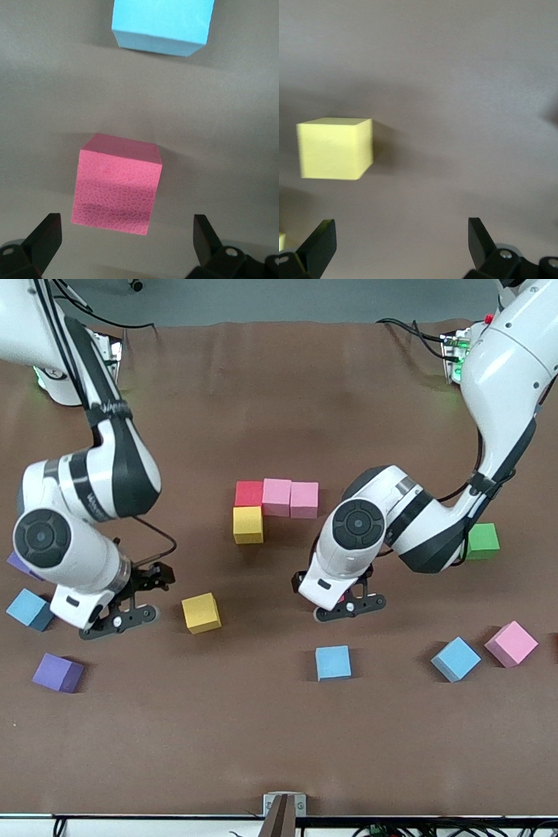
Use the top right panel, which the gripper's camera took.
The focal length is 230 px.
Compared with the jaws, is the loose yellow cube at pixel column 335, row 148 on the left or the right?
left

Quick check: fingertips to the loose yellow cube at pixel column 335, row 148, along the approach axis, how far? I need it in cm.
8.2 centimeters

